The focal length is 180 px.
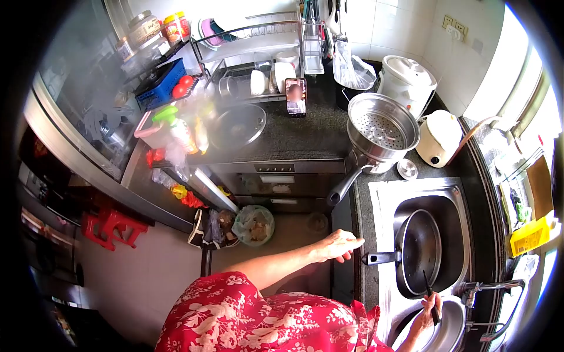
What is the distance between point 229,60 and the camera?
29.91 inches

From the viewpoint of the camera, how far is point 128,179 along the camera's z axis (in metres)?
0.54

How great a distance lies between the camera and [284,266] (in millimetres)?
322

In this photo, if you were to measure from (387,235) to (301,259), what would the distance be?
294mm

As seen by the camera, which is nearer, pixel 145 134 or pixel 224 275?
pixel 224 275

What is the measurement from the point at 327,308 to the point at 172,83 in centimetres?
87.0

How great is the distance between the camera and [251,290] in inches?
8.48

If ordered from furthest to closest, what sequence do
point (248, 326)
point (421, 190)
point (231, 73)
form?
point (231, 73), point (421, 190), point (248, 326)

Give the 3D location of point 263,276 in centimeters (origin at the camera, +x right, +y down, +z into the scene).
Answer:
(-5.2, 18.6, 30.2)

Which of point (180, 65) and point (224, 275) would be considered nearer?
point (224, 275)

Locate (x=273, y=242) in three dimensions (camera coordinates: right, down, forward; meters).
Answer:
(-0.140, 0.517, 1.383)

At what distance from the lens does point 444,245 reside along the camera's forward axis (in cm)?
50.0

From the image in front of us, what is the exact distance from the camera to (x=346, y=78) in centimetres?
59.7

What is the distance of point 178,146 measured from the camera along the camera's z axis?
623 mm

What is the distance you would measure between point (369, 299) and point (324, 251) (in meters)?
0.24

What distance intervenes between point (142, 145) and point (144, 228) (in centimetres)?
115.4

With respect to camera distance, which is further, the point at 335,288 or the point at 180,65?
the point at 335,288

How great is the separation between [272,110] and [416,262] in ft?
2.85

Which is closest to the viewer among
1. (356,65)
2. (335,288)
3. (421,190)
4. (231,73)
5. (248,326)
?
(248,326)

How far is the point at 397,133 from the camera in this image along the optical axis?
47.8 cm

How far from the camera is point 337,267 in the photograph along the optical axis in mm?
1039

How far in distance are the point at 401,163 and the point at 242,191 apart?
0.86 metres

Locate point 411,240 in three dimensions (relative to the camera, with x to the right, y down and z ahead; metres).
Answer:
(0.490, 0.256, 0.584)
